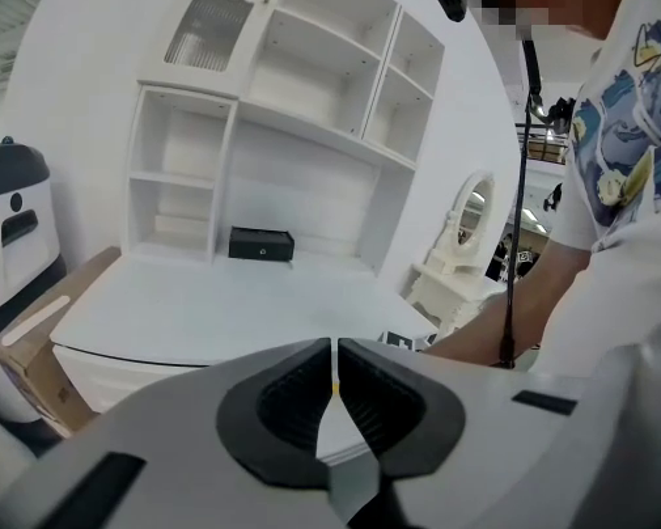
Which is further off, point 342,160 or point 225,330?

point 342,160

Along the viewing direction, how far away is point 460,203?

1191 millimeters

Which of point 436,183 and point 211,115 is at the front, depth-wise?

point 211,115

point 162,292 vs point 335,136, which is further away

point 335,136

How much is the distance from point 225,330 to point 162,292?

197 millimeters

